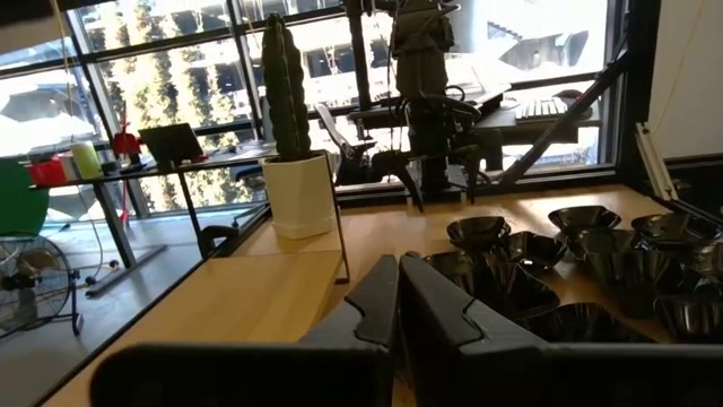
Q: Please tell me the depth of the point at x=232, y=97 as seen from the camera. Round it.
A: 10 ft
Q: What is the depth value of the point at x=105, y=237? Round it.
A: 9 ft
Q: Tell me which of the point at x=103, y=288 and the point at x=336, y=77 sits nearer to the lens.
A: The point at x=103, y=288
